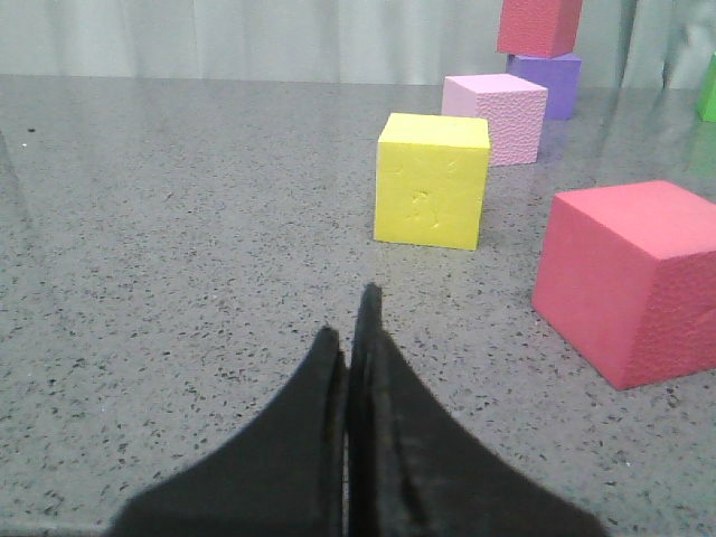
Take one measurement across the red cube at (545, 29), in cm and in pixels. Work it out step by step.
Actual size ≈ 7.8 cm
Endpoints: (499, 29), (576, 29)
Apparent size = 576 - 499 = 77 px
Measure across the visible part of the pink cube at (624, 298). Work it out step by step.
Actual size ≈ 8.7 cm
Endpoints: (624, 186), (624, 387)
Apparent size = 387 - 186 = 201 px
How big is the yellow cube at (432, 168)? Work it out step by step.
Actual size ≈ 8.1 cm
Endpoints: (427, 244), (436, 115)
Apparent size = √((436 - 427)² + (244 - 115)²) = 129 px
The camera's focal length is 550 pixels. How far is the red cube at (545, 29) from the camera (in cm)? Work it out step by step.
Distance from the camera = focal length · actual size / apparent size = 550 · 7.8 / 77 = 55.7 cm
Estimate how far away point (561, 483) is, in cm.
17.9
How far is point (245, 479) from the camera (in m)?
0.063
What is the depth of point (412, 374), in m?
0.099
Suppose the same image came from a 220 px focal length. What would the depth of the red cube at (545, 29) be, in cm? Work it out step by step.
Distance from the camera = focal length · actual size / apparent size = 220 · 7.8 / 77 = 22.3 cm
